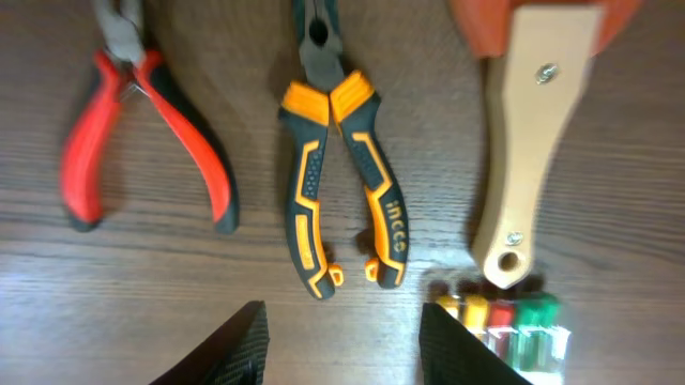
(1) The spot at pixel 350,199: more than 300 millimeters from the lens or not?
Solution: No.
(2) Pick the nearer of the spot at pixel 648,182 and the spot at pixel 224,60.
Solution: Of the spot at pixel 648,182 and the spot at pixel 224,60, the camera is closer to the spot at pixel 224,60.
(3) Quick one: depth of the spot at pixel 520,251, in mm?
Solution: Seen from the camera, the spot at pixel 520,251 lies at a depth of 170 millimeters.
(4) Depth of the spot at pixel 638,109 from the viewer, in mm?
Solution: The spot at pixel 638,109 sits 165 millimeters from the camera.
